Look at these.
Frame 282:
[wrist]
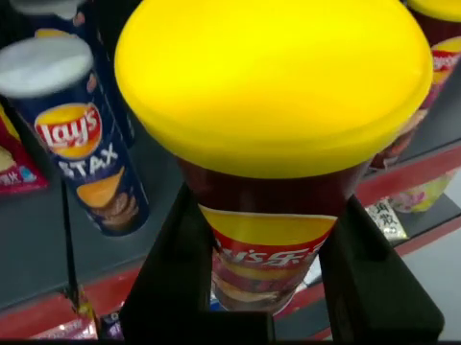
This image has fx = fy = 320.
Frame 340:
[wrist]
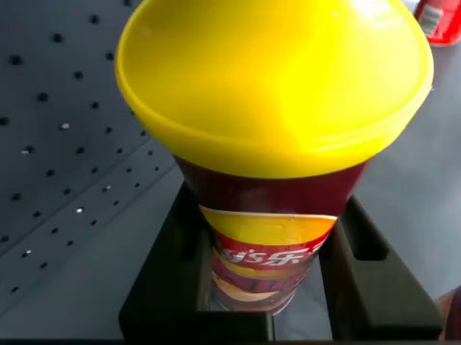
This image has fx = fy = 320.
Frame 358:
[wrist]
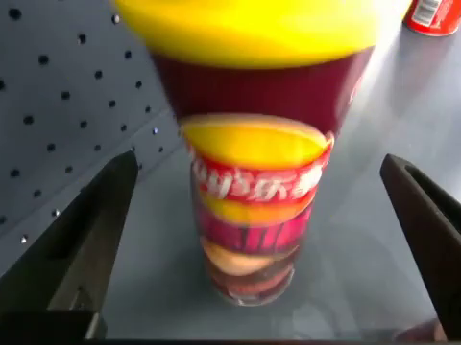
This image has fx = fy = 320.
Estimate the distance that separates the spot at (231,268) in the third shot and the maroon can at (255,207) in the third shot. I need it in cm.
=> Approximately 6.1 centimetres.
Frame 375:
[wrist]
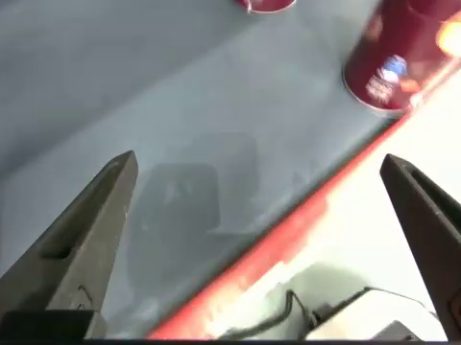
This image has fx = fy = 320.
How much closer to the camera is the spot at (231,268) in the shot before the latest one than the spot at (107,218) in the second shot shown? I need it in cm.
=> 13.6 centimetres.
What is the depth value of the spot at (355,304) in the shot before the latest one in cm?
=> Approximately 20.9 centimetres.
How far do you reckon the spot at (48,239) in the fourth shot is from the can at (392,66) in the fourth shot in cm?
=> Approximately 22.2 centimetres.
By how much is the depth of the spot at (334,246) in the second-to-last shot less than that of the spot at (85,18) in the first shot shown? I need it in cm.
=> 8.4 centimetres.
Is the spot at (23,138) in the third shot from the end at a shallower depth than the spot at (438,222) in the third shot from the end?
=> Yes.
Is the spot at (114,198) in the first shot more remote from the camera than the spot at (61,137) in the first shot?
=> Yes.
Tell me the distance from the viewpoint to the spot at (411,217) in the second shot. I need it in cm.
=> Approximately 26.5 centimetres.
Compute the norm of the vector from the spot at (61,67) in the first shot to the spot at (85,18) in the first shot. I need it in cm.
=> Approximately 14.0 centimetres.
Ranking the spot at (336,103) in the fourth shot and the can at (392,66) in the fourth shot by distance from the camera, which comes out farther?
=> The spot at (336,103) in the fourth shot.
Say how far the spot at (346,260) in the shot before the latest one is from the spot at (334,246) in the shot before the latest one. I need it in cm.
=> Approximately 1.4 centimetres.
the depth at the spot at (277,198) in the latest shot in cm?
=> Approximately 21.1 centimetres.
